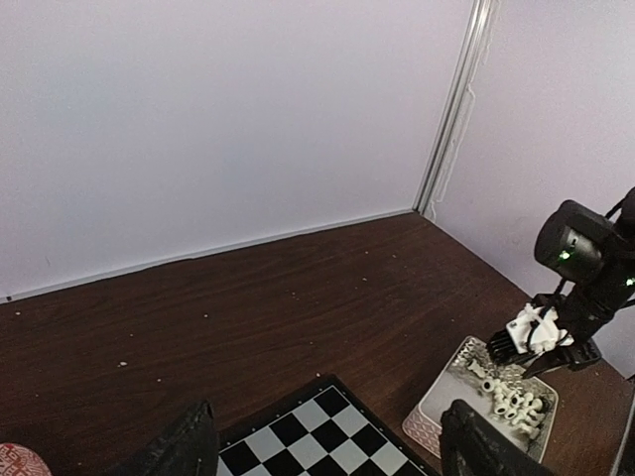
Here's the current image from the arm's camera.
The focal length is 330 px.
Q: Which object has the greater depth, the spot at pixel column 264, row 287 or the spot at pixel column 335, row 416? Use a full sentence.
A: Measured from the camera, the farther of the spot at pixel column 264, row 287 and the spot at pixel column 335, row 416 is the spot at pixel column 264, row 287.
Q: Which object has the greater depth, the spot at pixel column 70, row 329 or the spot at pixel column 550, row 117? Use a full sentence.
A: Measured from the camera, the farther of the spot at pixel column 70, row 329 and the spot at pixel column 550, row 117 is the spot at pixel column 550, row 117.
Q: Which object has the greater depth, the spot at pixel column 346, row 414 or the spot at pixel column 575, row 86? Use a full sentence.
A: Measured from the camera, the farther of the spot at pixel column 346, row 414 and the spot at pixel column 575, row 86 is the spot at pixel column 575, row 86.
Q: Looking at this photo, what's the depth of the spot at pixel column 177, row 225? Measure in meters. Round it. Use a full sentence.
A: The distance from the camera to the spot at pixel column 177, row 225 is 0.53 meters.
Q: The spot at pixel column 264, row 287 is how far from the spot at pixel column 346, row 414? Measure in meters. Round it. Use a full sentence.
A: The distance separating the spot at pixel column 346, row 414 and the spot at pixel column 264, row 287 is roughly 0.25 meters.
